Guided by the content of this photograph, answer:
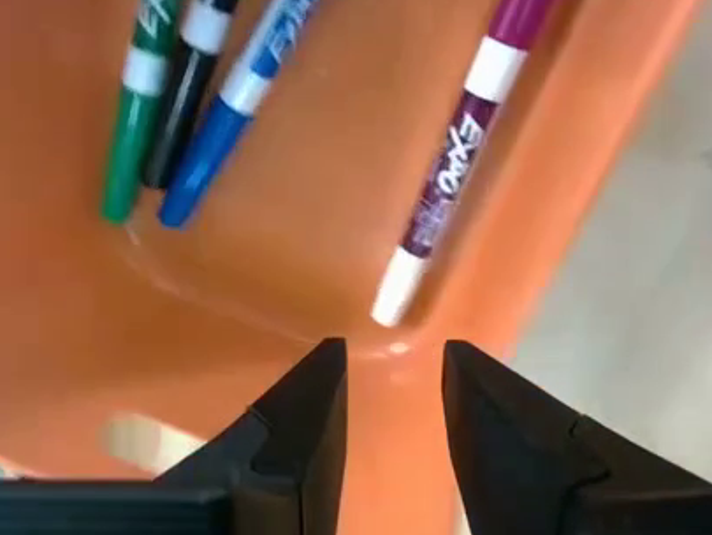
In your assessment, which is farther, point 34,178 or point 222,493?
point 34,178

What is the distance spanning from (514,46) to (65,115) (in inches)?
4.76

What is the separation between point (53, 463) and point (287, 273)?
8.6 centimetres

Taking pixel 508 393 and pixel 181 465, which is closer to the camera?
pixel 181 465

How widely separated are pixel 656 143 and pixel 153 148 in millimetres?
141

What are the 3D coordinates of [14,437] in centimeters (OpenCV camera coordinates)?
(-8.9, 4.4, 14.7)

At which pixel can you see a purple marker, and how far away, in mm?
(463, 143), 150 mm

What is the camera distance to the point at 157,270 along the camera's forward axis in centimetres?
19.7

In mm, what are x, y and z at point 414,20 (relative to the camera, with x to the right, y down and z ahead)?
(15, -63, 144)

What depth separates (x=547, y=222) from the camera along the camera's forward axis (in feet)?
0.408

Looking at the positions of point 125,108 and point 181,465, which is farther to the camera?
point 125,108

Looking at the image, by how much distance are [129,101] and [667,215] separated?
15.4cm

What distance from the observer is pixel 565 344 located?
0.597 feet

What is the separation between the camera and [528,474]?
0.225 feet

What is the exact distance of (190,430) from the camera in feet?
0.536

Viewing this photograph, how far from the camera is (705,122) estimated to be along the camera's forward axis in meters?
0.144

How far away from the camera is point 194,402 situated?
6.75 inches

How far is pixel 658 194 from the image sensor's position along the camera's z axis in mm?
155
